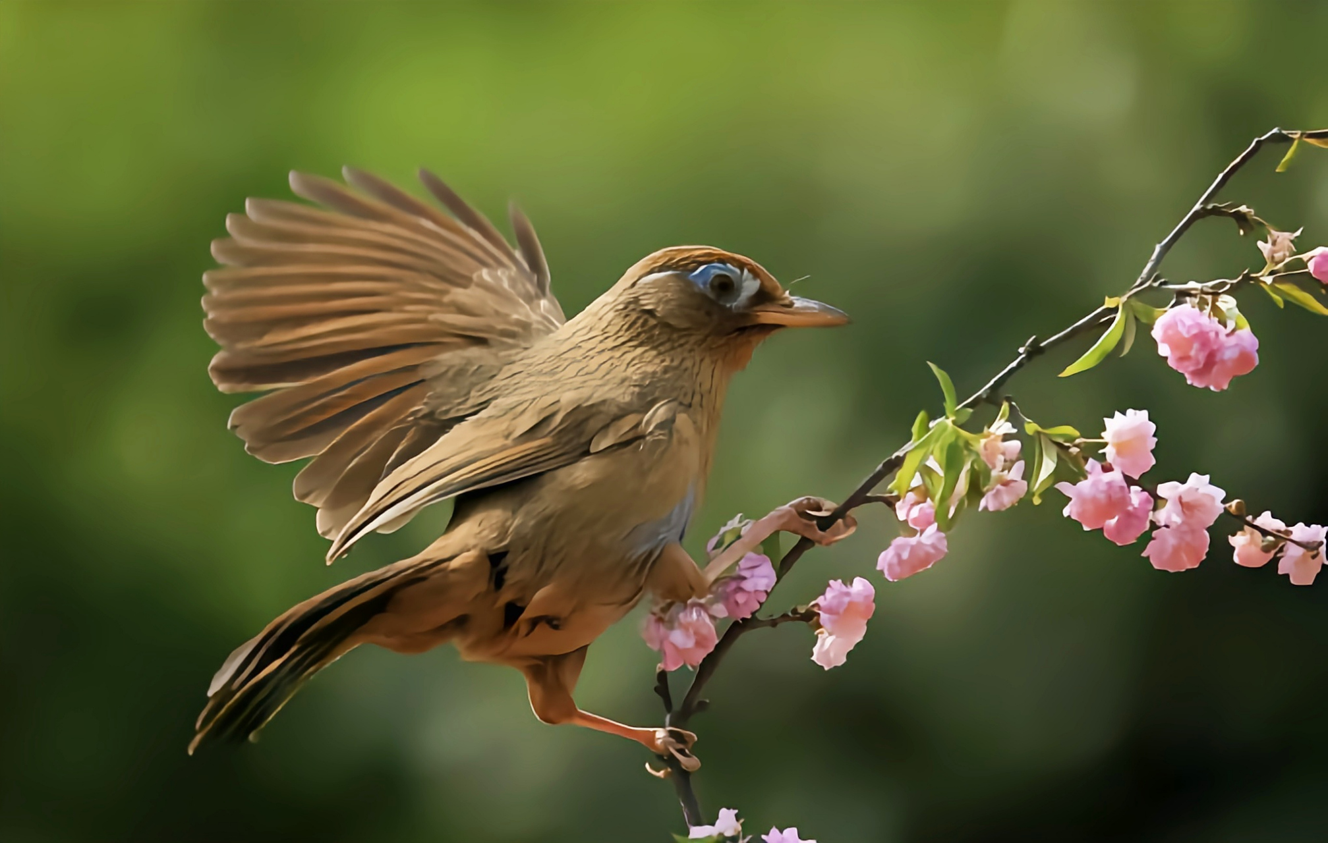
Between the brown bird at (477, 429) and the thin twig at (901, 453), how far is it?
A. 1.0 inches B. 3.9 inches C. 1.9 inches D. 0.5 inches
B.
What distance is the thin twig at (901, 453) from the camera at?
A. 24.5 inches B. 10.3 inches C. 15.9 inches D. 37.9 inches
C.
